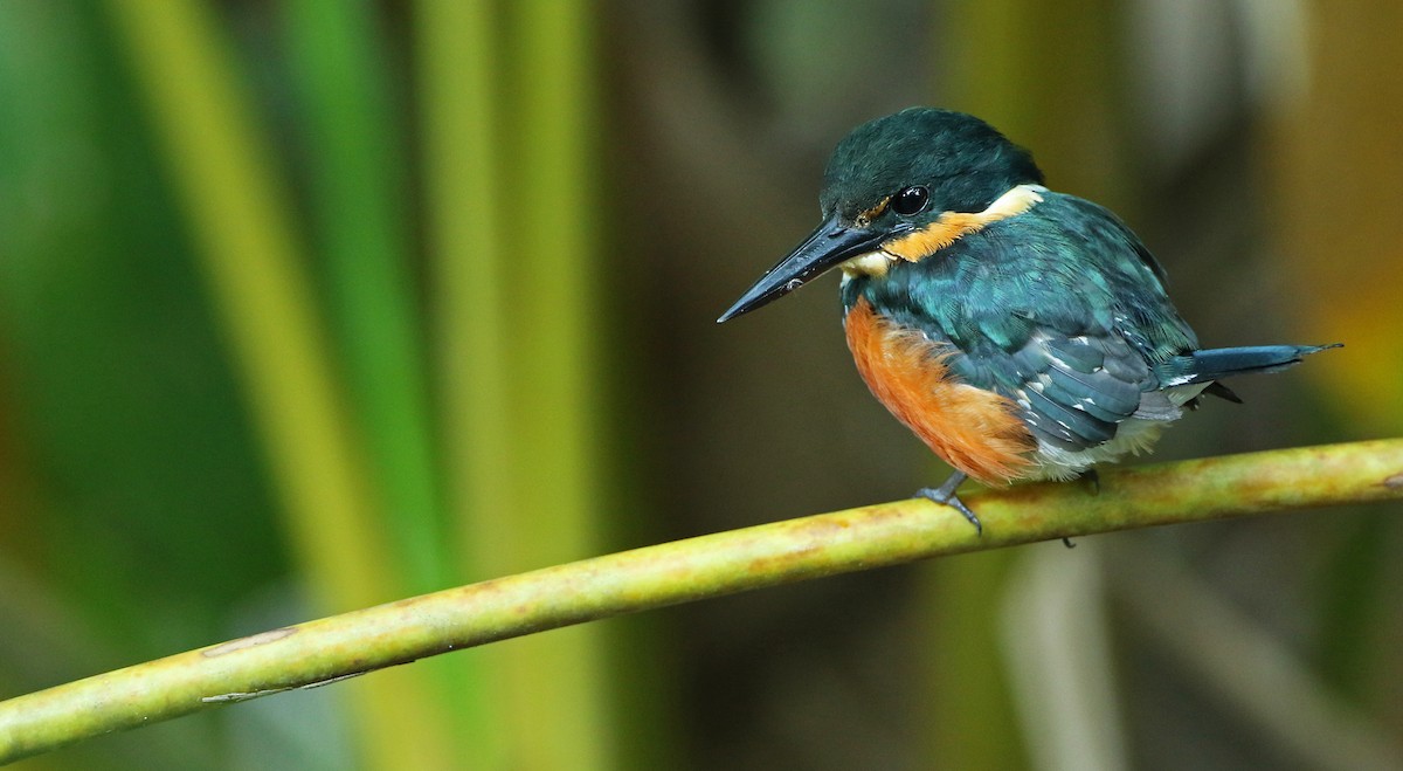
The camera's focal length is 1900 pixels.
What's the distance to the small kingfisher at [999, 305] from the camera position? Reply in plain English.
From the lens, the small kingfisher at [999, 305] is about 27.9 cm away.
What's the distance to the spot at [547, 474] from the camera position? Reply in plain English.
From the lens, the spot at [547, 474] is about 29.6 cm away.
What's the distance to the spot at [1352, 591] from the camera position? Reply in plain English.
From the lens, the spot at [1352, 591] is about 36.5 cm away.
